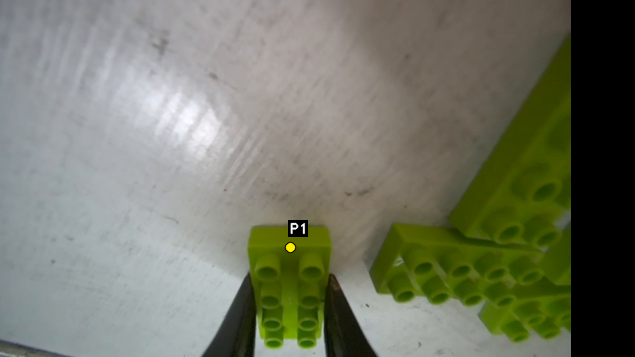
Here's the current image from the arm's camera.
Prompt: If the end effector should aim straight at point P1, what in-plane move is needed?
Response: 0.1 cm right, then 3.2 cm up

